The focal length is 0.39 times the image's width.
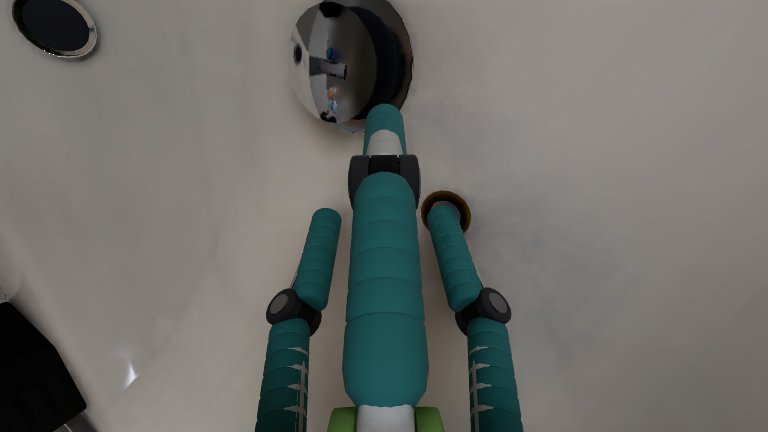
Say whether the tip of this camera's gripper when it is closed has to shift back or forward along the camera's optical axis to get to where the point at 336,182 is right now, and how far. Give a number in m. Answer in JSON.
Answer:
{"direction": "forward", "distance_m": 0.045}

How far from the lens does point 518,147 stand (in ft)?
0.408

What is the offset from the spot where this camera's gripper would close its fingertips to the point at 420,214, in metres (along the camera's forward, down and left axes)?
(0.026, 0.004, -0.017)

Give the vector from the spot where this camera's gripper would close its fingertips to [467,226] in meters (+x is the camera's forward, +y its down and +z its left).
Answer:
(0.014, 0.009, -0.038)

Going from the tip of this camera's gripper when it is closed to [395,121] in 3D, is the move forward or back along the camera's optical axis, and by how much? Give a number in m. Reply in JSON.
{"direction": "back", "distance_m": 0.028}

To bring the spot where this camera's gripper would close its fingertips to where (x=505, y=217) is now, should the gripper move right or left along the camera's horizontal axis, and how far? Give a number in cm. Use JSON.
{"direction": "right", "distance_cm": 5.2}

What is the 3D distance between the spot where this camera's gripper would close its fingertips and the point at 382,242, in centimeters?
7.6

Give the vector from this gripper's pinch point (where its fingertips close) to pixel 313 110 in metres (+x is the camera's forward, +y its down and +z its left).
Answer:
(0.013, -0.044, 0.033)

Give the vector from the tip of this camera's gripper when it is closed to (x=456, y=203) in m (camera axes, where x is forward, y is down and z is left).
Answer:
(0.011, -0.001, -0.032)

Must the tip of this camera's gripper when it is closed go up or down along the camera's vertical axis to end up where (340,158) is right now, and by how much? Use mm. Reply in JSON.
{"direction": "up", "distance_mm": 27}

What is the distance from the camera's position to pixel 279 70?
16.8 cm

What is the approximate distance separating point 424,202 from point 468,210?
0.069 feet

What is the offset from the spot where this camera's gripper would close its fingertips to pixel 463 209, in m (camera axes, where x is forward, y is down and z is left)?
(0.011, 0.001, -0.035)

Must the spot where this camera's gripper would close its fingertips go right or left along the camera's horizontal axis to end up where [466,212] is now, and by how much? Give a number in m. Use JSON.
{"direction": "right", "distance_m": 0.036}

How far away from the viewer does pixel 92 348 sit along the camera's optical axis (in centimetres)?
19.6

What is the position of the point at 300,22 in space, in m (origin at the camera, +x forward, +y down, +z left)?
(0.132, -0.081, 0.035)

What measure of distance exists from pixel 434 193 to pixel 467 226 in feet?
0.070

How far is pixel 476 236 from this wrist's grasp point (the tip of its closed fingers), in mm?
47

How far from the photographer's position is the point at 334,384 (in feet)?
0.690
